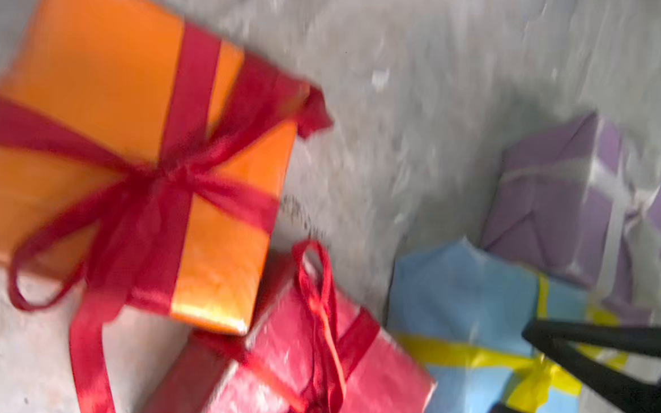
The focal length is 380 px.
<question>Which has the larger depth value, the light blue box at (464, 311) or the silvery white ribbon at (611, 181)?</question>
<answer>The silvery white ribbon, I'd say.</answer>
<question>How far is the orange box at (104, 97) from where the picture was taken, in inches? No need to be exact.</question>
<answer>It's roughly 6 inches from the lens.</answer>
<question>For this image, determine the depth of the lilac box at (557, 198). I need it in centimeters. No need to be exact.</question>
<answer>Maybe 38 centimeters.</answer>
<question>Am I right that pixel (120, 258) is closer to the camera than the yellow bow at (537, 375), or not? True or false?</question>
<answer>True</answer>
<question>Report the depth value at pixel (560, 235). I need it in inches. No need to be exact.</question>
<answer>Close to 14 inches.</answer>
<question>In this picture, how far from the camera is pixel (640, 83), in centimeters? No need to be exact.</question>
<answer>Close to 62 centimeters.</answer>
